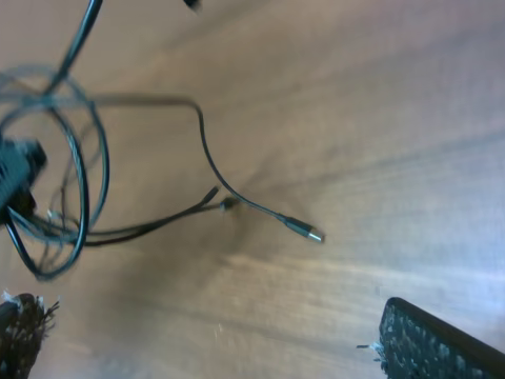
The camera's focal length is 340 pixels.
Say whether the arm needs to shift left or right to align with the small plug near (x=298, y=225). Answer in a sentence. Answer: To line up with the small plug near (x=298, y=225), the gripper must shift right.
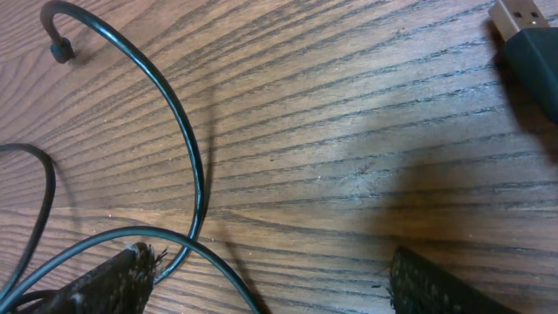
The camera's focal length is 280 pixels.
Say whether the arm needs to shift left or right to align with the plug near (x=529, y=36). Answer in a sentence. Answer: To line up with the plug near (x=529, y=36), the gripper must shift right.
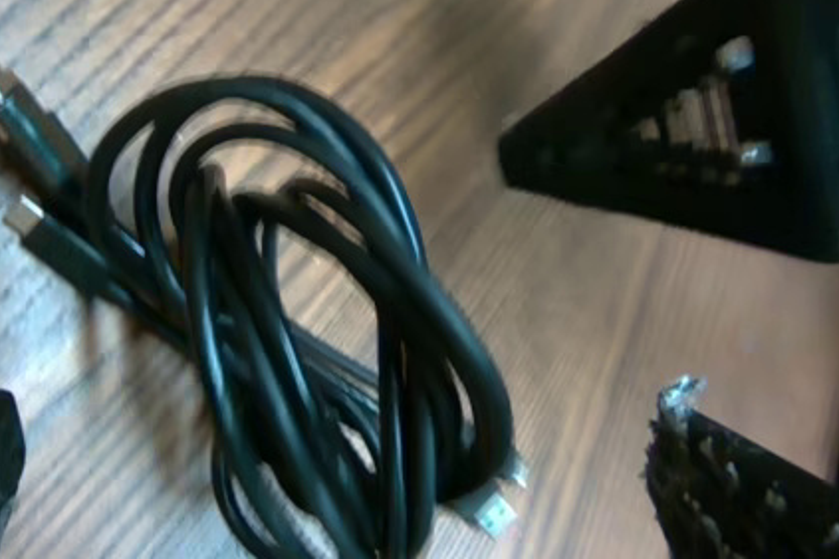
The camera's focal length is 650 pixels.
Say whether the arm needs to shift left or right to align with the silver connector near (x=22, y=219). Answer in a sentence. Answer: To line up with the silver connector near (x=22, y=219), the gripper must shift left.
